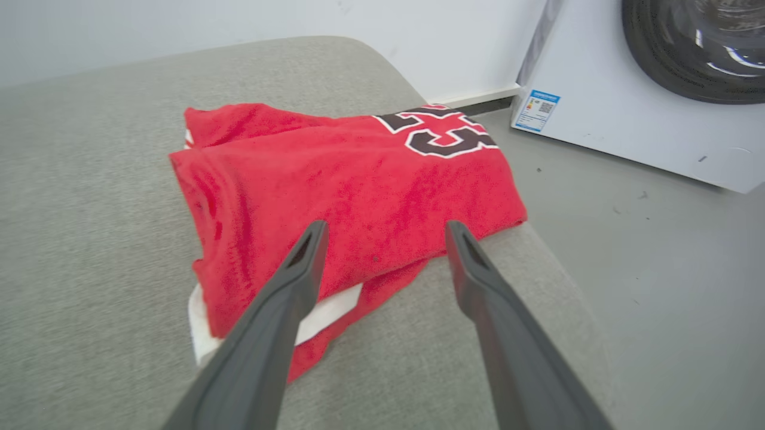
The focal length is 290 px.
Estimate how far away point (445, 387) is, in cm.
14.4
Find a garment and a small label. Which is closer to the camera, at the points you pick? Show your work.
Garment: pixel (391, 174), depth ≈ 18.3 cm
Small label: pixel (542, 102), depth ≈ 78.1 cm
Compare the depths: 18.3 < 78.1
Answer: garment
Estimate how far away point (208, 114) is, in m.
0.210
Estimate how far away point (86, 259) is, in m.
0.161
